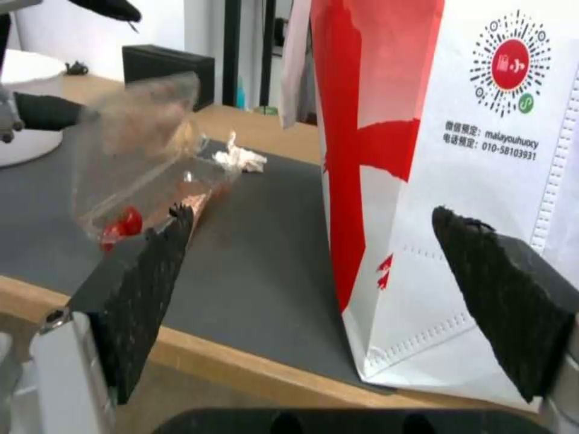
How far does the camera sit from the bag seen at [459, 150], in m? About 0.182 m from the camera.
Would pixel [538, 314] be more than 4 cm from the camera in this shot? yes
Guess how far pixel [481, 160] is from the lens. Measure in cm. Roughly 18.1 cm.
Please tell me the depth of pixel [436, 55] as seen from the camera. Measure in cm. Approximately 17.2 cm.
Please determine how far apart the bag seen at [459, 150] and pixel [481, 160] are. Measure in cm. My estimate is 1.4 cm.
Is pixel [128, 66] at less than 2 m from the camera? yes
